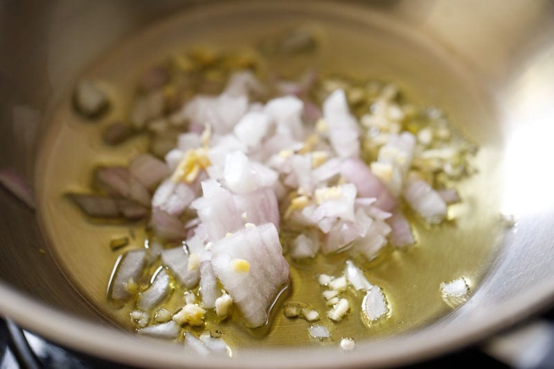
Give the depth of the minced garlic piece located at column 191, row 165 relative to the camera. No need to be exact.
Answer:
Around 19 centimetres.
